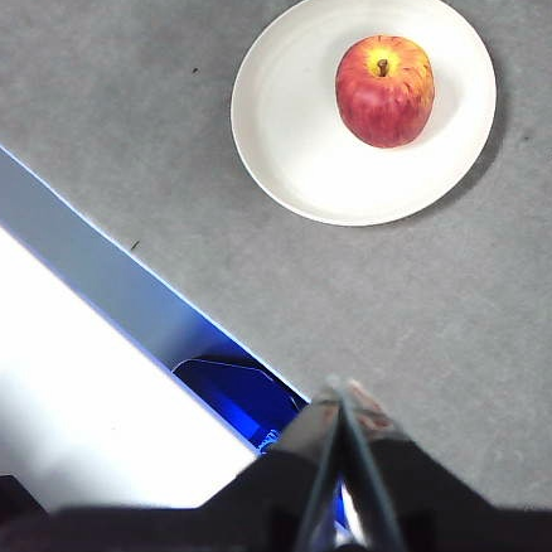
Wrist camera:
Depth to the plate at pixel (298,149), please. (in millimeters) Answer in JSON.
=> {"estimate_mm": 452}
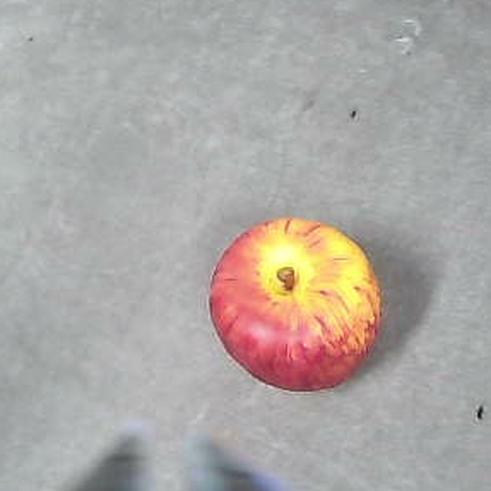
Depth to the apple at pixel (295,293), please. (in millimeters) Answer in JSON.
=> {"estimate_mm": 307}
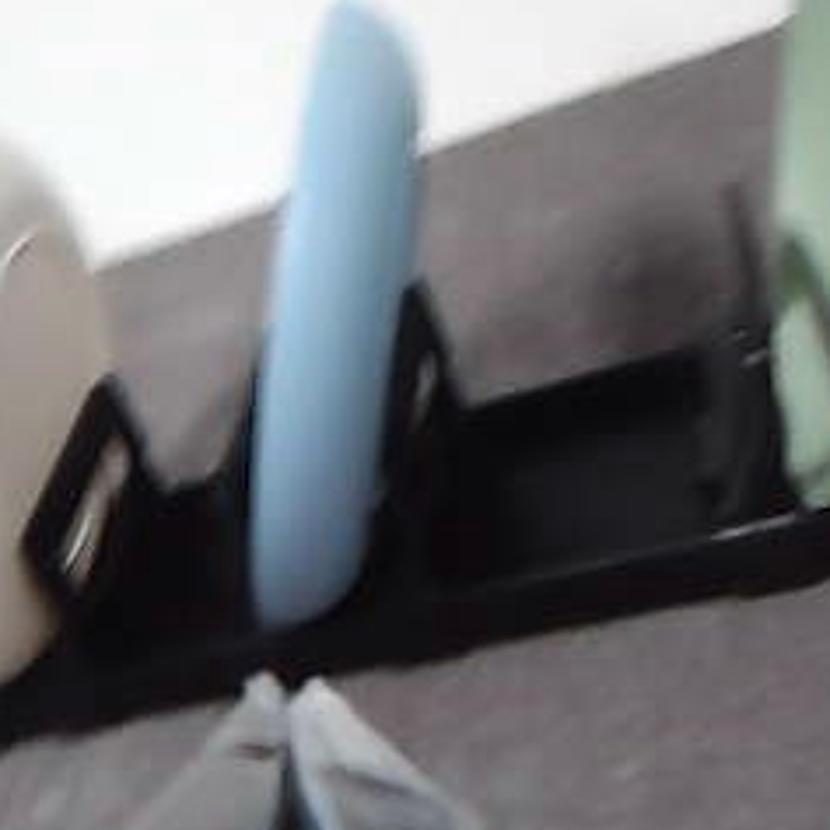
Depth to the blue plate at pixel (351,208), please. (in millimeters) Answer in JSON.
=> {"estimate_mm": 401}
